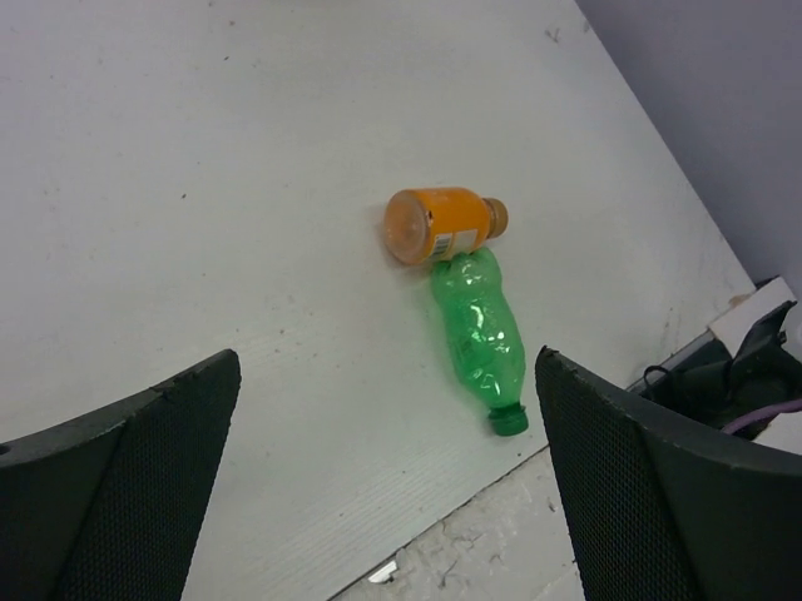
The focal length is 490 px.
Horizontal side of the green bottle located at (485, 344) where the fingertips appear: left
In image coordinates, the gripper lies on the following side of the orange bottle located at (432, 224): left.
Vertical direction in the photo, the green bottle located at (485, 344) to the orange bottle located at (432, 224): up.
